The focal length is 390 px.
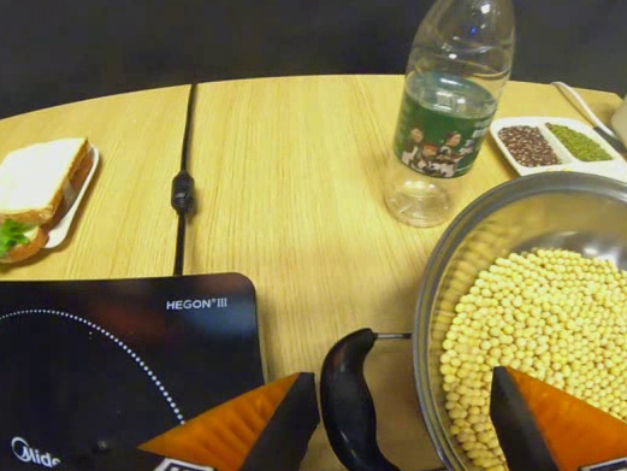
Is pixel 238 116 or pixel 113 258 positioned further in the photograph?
pixel 238 116

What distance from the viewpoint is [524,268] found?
0.238 m

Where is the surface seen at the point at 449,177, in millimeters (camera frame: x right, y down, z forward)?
(91, -44, 244)

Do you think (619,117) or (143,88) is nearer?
(619,117)

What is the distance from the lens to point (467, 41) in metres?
0.165

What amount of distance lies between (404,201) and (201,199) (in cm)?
16.5

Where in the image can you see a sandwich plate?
[23, 190]

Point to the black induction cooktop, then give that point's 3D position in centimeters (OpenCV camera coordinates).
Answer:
(83,353), at (-13.5, 7.6, 18.1)

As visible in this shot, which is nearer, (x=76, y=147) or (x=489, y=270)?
(x=489, y=270)

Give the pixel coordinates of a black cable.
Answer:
(182, 184)

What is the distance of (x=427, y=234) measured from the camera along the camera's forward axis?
28.4cm

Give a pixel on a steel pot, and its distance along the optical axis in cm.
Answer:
[589, 217], 22.4 cm

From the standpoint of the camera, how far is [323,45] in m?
0.434

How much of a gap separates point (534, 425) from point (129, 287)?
0.217 metres

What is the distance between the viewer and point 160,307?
204 millimetres

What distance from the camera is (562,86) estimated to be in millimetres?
446

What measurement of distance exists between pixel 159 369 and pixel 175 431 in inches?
3.31

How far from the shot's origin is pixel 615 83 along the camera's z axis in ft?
1.536

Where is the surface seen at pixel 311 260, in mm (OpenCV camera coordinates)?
(-2, 20, 272)

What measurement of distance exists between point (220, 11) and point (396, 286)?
40.3 cm

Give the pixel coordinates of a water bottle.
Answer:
(450, 100)

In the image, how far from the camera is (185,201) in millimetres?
292
